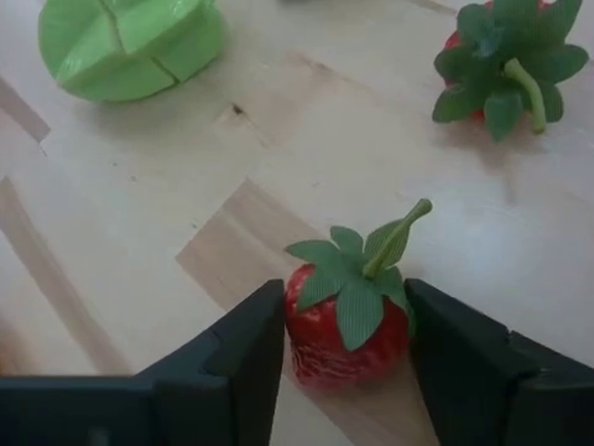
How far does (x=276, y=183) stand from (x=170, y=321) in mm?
58

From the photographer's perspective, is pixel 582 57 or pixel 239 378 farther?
pixel 582 57

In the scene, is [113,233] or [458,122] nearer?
[458,122]

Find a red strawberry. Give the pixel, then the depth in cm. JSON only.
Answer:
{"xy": [345, 325], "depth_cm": 9.2}

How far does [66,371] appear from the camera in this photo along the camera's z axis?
0.137m

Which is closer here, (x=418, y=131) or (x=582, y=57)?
(x=582, y=57)

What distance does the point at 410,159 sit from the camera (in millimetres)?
129

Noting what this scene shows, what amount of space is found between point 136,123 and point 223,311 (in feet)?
0.308

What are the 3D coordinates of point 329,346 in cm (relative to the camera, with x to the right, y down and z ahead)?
(0.8, 2.9, 9.4)

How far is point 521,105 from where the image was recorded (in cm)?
10.7

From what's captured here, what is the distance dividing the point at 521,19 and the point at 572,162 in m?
0.043

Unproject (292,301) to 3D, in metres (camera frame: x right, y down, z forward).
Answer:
(-0.001, 0.019, 0.099)

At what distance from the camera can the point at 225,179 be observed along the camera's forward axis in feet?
0.484

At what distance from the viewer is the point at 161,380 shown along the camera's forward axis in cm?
3.8

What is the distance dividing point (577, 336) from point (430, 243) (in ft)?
0.140

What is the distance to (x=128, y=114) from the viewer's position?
0.576 feet

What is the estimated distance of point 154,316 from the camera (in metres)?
0.135

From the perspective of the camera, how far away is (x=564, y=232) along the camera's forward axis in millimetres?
107
